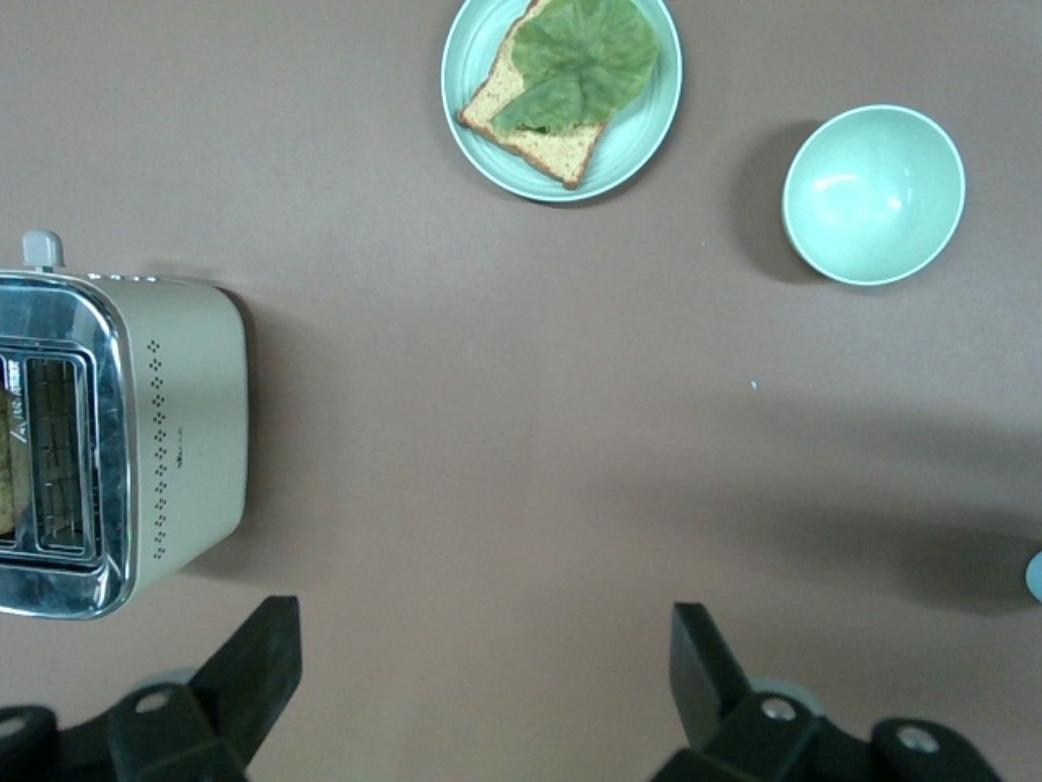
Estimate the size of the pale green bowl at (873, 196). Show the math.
Physical size ≈ 13.7 cm
Edges: (873, 106), (873, 284)
Size in pixels = 284 − 106 = 178 px
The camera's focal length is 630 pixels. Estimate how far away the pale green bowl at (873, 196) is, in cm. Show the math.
Distance from the camera = focal length × physical size / size in pixels = 630 × 13.7 / 178 = 48.5 cm
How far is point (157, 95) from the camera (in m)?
0.570
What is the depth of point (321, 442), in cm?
60.9
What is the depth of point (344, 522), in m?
0.619
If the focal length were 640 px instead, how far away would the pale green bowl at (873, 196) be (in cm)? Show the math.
Distance from the camera = focal length × physical size / size in pixels = 640 × 13.7 / 178 = 49.3 cm
